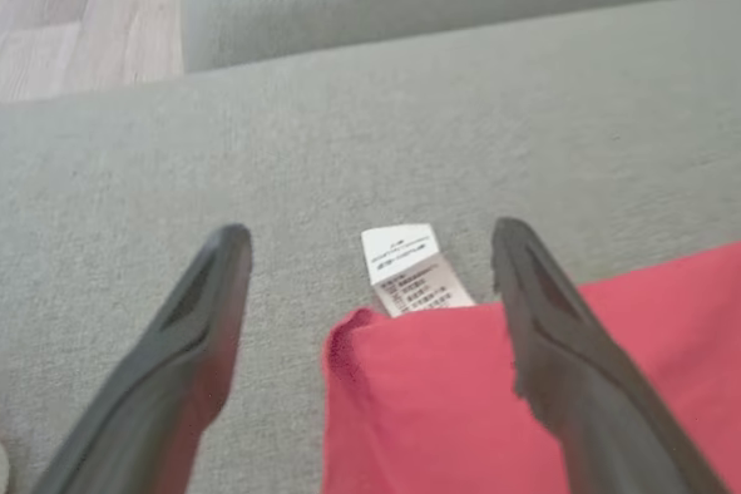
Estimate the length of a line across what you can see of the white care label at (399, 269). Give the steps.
Actual size: about 2.8 cm
Edge pixels: (369, 275), (449, 262)
Size in pixels = sqrt((449 - 369)^2 + (275 - 262)^2) = 81 px
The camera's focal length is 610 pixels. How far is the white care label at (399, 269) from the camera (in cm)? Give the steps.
Depth = focal length * actual size / size in pixels = 610 * 2.8 / 81 = 21.1 cm
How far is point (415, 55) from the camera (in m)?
0.324
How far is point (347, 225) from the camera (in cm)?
23.3
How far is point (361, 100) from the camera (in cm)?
29.5
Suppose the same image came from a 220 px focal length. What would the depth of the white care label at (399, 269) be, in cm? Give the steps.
Depth = focal length * actual size / size in pixels = 220 * 2.8 / 81 = 7.6 cm
